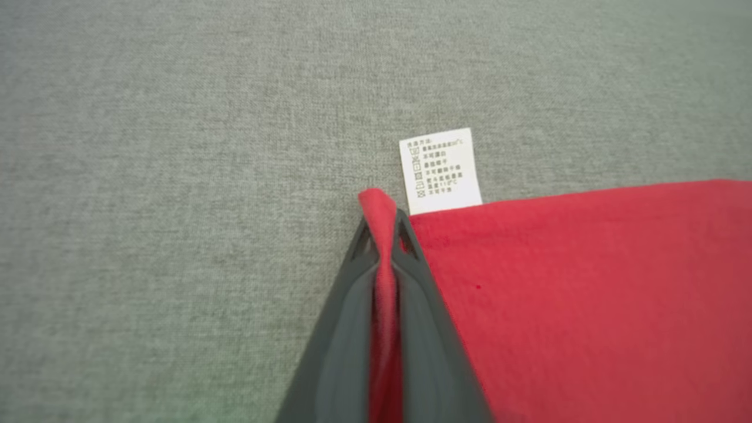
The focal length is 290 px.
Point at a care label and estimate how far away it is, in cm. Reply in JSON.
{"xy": [442, 188], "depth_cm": 9.7}
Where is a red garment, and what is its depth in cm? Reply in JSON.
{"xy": [594, 281], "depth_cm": 9.1}
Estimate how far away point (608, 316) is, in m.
0.087
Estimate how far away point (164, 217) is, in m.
0.088
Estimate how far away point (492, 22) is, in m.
0.139
